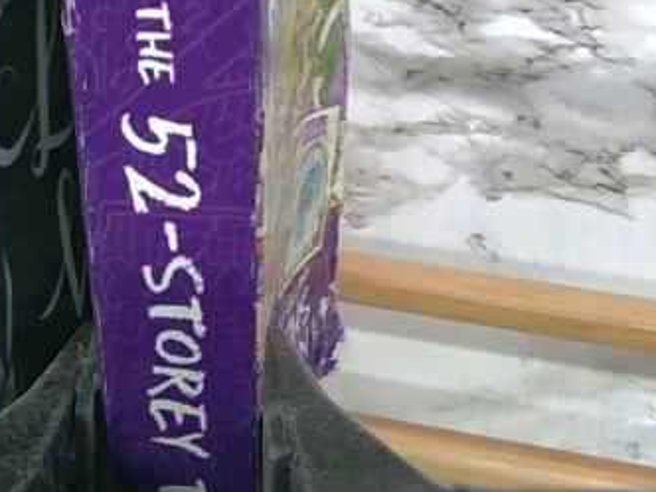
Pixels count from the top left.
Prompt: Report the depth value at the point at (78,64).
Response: 8.2 cm

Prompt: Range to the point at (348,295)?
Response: 25.2 cm

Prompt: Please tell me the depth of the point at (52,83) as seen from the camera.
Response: 11.5 cm

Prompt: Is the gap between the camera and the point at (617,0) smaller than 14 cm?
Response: no

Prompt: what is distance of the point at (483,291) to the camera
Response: 24.8 cm

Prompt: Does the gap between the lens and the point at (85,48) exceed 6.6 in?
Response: no

